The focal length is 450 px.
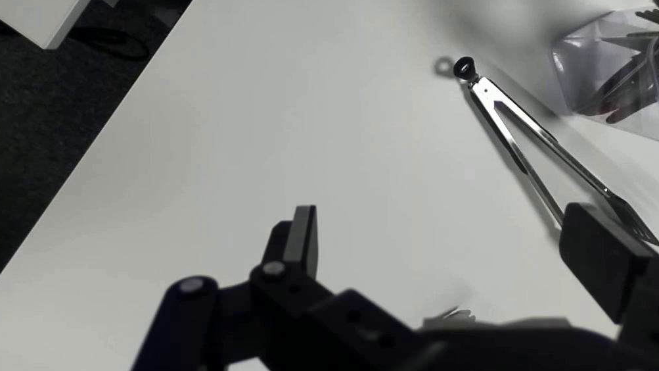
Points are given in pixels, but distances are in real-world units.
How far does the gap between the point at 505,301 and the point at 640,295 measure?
0.543 m

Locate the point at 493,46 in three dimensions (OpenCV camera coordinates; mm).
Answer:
(185, -157, 492)

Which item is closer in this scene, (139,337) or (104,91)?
(139,337)

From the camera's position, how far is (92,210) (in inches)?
20.50

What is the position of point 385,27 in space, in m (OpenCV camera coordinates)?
(0.061, -0.171, 0.479)

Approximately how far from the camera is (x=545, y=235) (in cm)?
56.8

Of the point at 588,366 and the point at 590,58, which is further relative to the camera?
the point at 590,58

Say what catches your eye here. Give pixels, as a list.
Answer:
- transparent cup [646,123]

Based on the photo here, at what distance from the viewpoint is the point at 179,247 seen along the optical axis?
1.773 feet

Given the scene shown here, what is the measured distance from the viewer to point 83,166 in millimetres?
505

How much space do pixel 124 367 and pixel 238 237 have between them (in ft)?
0.741

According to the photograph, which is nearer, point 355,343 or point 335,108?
point 355,343

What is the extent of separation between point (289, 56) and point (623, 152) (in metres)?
0.425

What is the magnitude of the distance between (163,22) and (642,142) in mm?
1011

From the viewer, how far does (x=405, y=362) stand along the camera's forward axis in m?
0.076

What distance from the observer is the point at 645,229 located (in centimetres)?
53.8

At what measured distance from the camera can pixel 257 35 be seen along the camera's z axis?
0.474 meters

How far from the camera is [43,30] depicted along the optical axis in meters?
0.441
